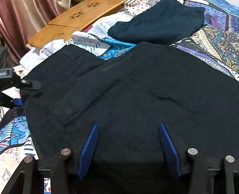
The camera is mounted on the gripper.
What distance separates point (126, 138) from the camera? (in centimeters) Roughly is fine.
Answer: 13 cm
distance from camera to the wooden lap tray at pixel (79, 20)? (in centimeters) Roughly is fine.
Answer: 54 cm
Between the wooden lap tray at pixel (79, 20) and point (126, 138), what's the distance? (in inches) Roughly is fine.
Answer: 24 in
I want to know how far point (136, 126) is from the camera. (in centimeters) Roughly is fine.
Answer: 13 cm
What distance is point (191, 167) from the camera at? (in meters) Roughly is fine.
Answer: 0.06 m
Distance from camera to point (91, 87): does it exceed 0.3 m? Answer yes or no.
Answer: no
